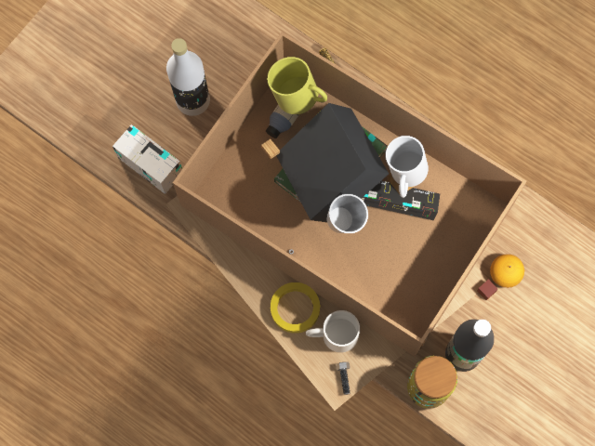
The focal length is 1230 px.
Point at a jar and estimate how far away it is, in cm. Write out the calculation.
Position in the image: (431, 382)
Edges: (413, 369), (450, 394)
Apparent size = √((450 − 413)² + (394 − 369)²) = 45 px
Real size ≈ 8.5 cm
Depth = focal length × real size ÷ apparent size = 1230 × 8.5 ÷ 45 = 232.3 cm
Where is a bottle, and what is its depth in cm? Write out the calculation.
Position in the image: (469, 345)
Edges: (455, 331), (484, 356)
Apparent size = √((484 − 455)² + (356 − 331)²) = 38 px
Real size ≈ 7.3 cm
Depth = focal length × real size ÷ apparent size = 1230 × 7.3 ÷ 38 = 236.3 cm
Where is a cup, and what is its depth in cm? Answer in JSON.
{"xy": [347, 214], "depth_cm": 252.8}
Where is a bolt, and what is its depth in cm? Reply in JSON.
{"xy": [344, 375], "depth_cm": 255.0}
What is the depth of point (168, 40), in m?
2.773
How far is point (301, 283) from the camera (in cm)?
259.5
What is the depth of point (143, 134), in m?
2.629
